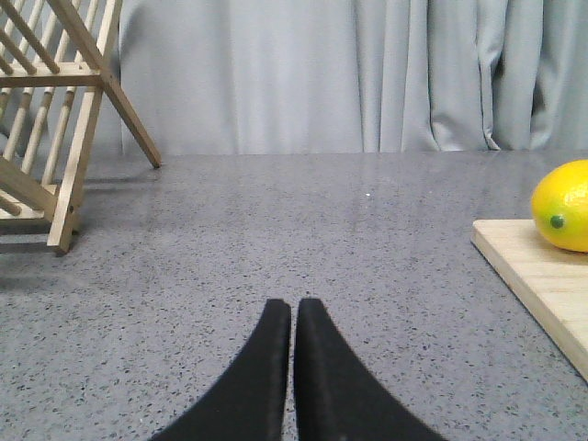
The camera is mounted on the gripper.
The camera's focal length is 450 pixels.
- What is the remaining forward travel for the fingers to reach the lemon?
[A] 7.2 inches
[B] 14.9 inches
[C] 31.0 inches
- A
- Need the left-right offset of the lemon wrt the fingertips.
[A] right: 7.1 inches
[B] left: 7.1 inches
- A
